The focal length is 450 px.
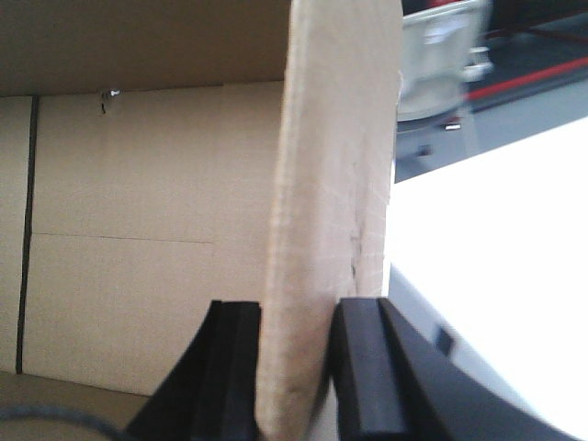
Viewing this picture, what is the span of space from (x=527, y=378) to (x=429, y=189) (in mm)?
336

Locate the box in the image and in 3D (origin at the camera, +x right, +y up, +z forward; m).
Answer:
[139,231], at (-0.130, -0.022, 0.384)

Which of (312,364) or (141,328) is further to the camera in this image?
(141,328)

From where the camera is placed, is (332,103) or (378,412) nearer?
(378,412)

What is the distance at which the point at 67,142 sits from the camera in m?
0.411

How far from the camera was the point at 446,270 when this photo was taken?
26.19 inches

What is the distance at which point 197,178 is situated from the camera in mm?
373

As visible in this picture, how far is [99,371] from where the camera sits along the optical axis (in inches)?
14.96

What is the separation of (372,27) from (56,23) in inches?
8.13

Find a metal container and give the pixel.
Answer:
(441, 55)

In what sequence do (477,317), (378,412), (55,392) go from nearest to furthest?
(378,412) → (55,392) → (477,317)

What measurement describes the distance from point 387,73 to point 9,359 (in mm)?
408

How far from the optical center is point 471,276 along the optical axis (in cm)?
65.4

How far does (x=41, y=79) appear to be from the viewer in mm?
362

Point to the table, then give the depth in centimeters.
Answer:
(496, 239), 68.6 centimeters

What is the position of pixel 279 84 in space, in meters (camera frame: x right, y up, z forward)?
(-0.012, 0.098, 0.368)

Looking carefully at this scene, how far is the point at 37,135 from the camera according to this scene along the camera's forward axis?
0.422 metres

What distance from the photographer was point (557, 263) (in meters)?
0.644

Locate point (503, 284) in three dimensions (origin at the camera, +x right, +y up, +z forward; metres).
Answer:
(0.287, -0.110, 0.631)

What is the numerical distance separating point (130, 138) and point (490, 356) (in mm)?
472
